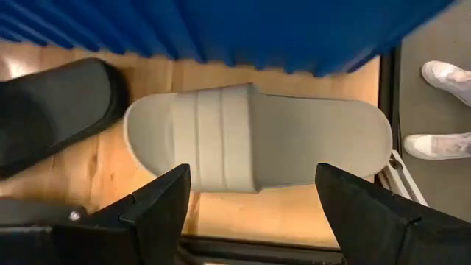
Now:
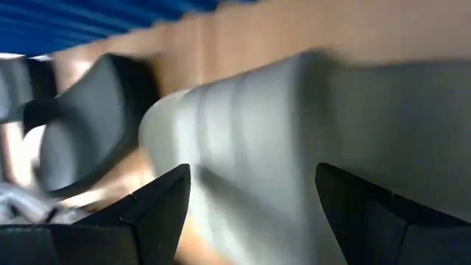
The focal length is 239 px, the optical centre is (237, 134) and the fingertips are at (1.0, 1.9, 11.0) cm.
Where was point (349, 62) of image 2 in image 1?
[260, 91]
